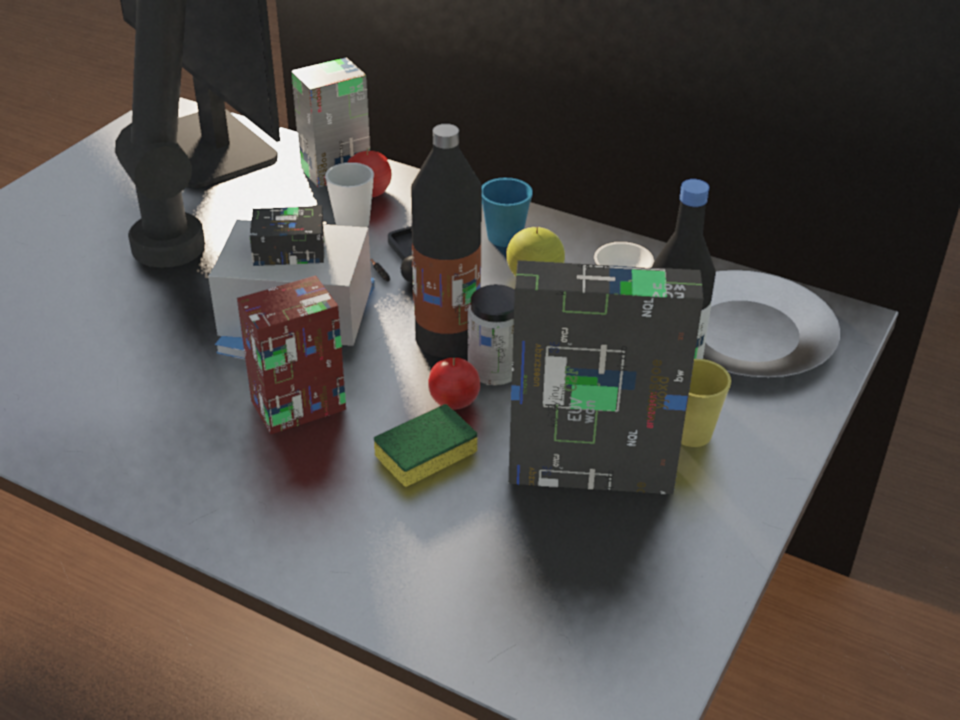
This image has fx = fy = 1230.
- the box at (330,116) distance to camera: 189 centimeters
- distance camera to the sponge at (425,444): 145 centimeters
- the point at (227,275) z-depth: 157 centimeters
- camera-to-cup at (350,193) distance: 180 centimeters
